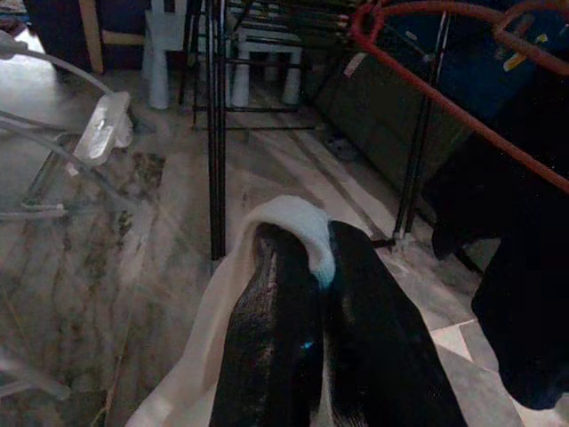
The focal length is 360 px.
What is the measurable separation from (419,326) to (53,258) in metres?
0.926

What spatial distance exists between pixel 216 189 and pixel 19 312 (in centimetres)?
46.0

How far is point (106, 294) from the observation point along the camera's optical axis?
772 millimetres

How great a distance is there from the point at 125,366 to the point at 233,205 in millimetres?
508

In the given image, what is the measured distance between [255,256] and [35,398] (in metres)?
0.742

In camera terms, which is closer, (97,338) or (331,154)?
(97,338)

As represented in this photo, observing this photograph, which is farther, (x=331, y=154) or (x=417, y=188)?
(x=331, y=154)

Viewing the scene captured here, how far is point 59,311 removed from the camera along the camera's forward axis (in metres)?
0.725

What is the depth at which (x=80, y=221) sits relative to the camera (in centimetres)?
88.8

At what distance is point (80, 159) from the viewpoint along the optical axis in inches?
31.90

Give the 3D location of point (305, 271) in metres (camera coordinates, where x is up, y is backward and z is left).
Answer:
(-0.012, -0.069, -0.004)

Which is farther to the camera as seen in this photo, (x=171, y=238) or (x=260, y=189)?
(x=260, y=189)

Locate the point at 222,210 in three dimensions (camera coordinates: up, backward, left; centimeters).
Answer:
(0.2, -78.7, 13.8)

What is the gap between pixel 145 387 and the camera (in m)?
0.663

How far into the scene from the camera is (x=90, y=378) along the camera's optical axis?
652 mm

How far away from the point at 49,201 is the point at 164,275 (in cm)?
37.2

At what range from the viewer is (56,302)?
73.7cm

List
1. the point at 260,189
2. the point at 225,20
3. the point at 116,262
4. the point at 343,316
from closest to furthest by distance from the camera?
the point at 343,316
the point at 225,20
the point at 116,262
the point at 260,189

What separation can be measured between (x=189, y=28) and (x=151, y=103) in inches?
14.65

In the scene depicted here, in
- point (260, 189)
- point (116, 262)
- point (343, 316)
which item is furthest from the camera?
point (260, 189)

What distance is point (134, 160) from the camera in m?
1.083

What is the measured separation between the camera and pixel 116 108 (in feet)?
3.111

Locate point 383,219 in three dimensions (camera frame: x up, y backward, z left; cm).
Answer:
(-2.6, -116.6, -32.1)
